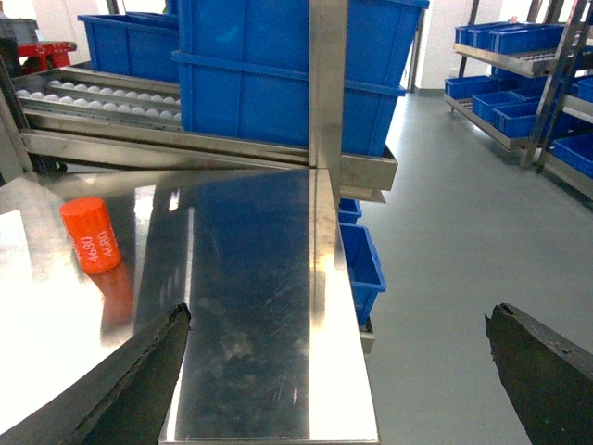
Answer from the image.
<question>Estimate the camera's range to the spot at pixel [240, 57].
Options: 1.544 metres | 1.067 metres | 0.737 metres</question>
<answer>0.737 metres</answer>
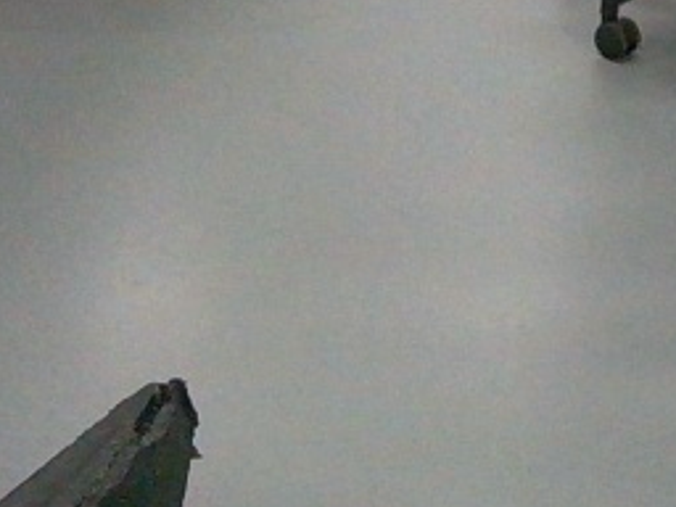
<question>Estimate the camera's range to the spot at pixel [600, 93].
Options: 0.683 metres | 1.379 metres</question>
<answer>1.379 metres</answer>
